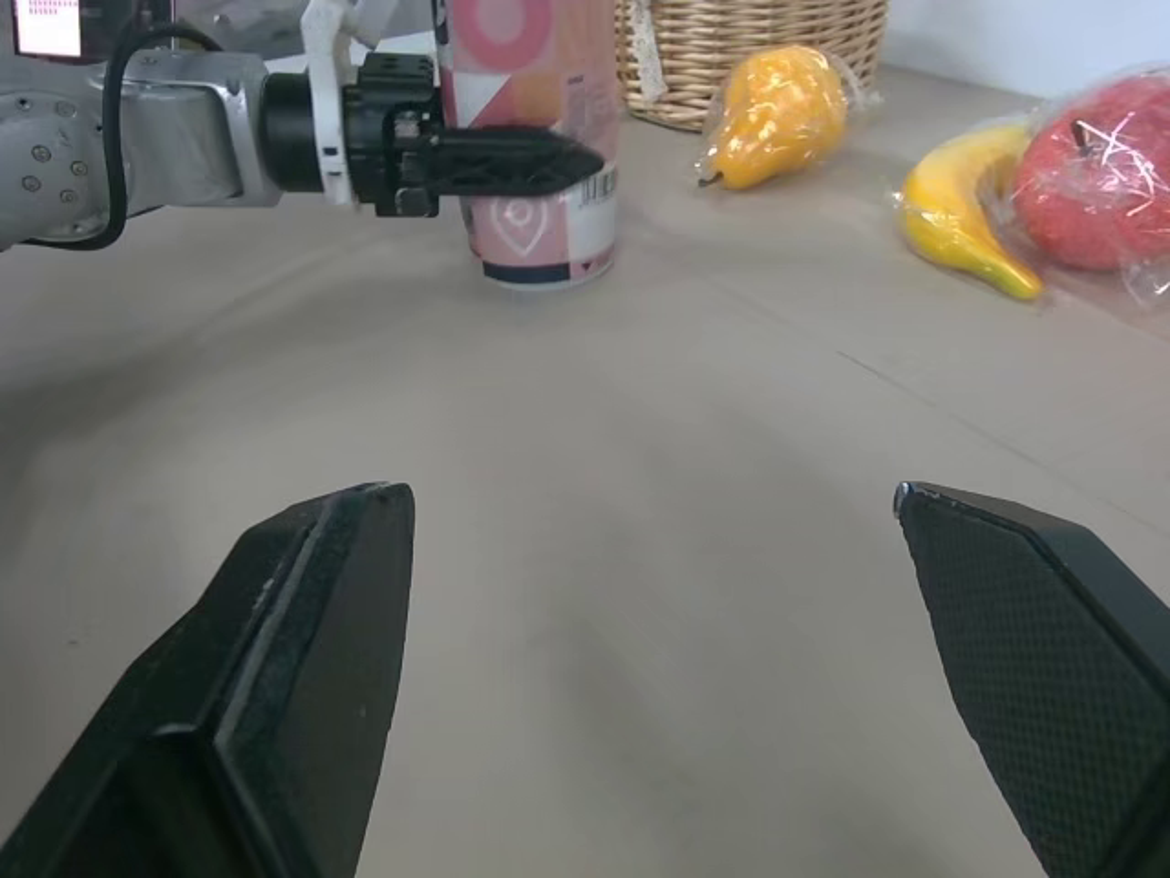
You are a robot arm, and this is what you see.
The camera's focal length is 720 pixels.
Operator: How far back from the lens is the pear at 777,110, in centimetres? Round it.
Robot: 37 centimetres
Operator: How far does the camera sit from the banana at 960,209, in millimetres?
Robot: 329 millimetres
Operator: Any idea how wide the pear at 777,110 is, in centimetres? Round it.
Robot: 7 centimetres
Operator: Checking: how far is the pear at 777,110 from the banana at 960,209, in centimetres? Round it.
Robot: 11 centimetres
